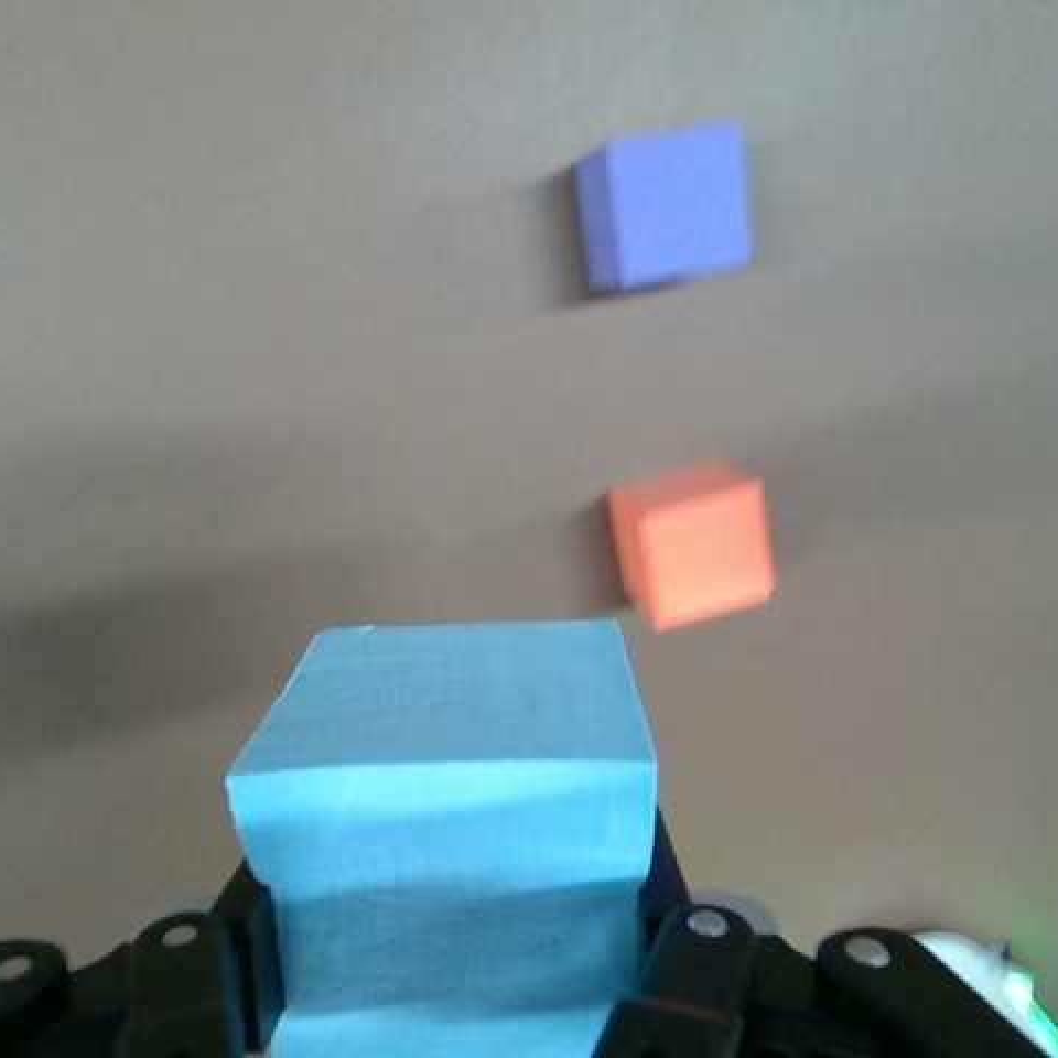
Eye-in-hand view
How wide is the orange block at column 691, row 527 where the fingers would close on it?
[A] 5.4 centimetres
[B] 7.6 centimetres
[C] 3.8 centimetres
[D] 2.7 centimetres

B

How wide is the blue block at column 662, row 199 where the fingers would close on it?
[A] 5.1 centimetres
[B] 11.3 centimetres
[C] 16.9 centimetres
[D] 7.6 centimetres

D

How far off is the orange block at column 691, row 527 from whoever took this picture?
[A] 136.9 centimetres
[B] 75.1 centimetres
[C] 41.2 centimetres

C

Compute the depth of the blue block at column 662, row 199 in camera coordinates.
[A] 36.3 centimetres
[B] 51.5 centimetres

A

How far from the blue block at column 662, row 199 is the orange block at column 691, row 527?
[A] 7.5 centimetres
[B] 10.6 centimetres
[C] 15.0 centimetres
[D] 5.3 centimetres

C

